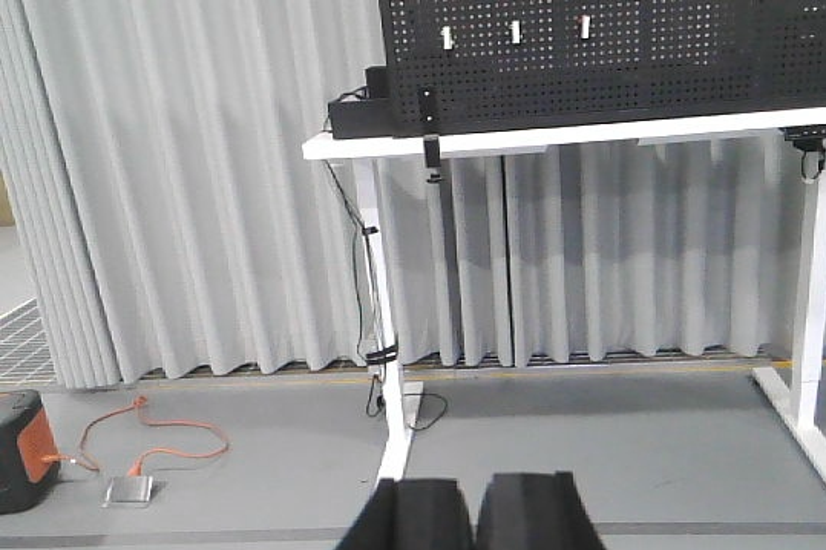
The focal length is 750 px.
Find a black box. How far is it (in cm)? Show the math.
Location: (23, 448)
Opposite edges: (29, 389), (29, 509)
Apparent size = 509 − 389 = 120 px
True size ≈ 29.3 cm
Depth = focal length × true size ÷ apparent size = 750 × 29.3 ÷ 120 = 183.1 cm
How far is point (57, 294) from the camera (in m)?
2.346
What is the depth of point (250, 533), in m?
1.703
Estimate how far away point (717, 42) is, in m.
1.385
